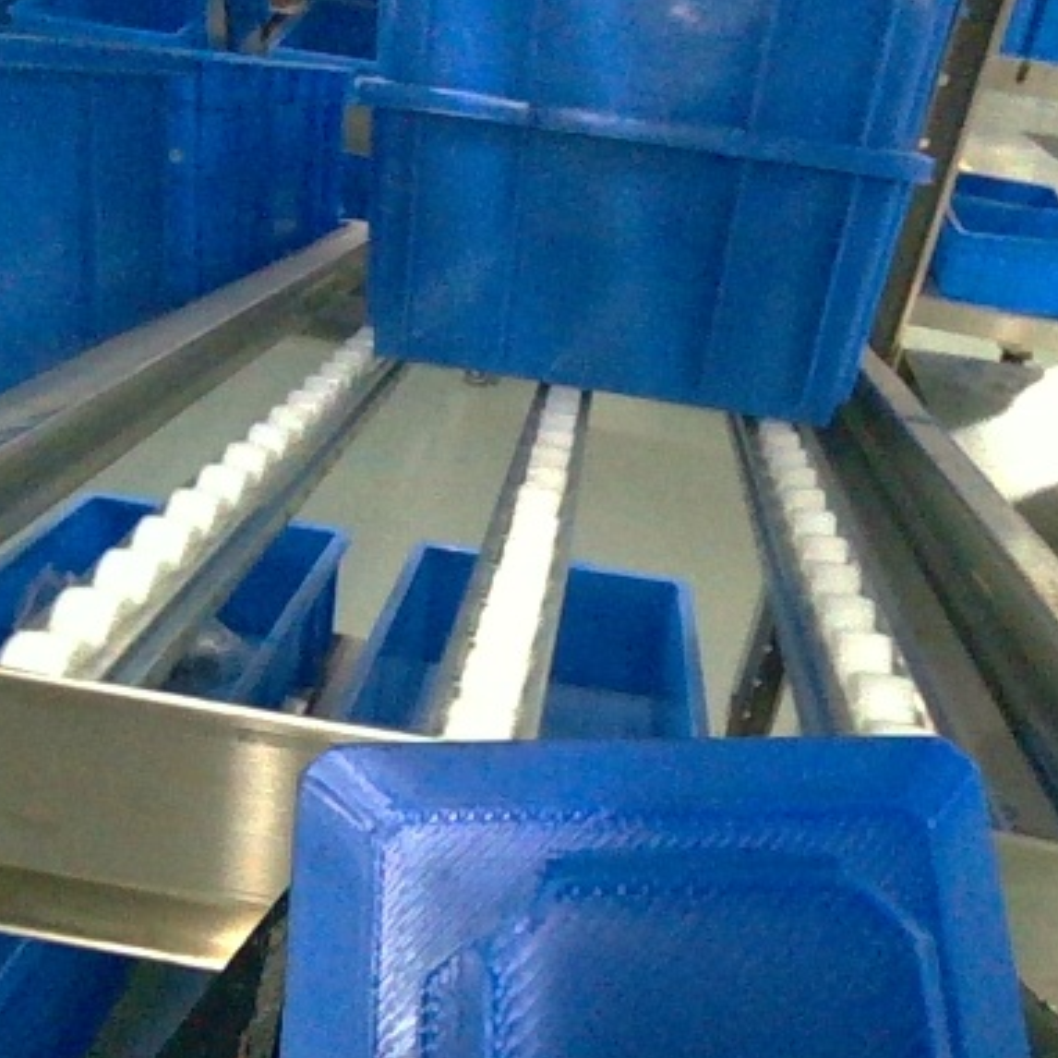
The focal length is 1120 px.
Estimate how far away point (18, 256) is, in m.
0.563
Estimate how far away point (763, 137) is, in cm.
65.8
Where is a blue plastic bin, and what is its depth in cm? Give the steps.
Pixel: (655, 1017)
Opposite edges: (283, 1020), (1020, 1020)
Apparent size = 1020 - 283 = 737 px
Actual size: about 4.5 cm
Depth = focal length * actual size / apparent size = 1120 * 4.5 / 737 = 6.8 cm
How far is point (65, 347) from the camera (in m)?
0.630
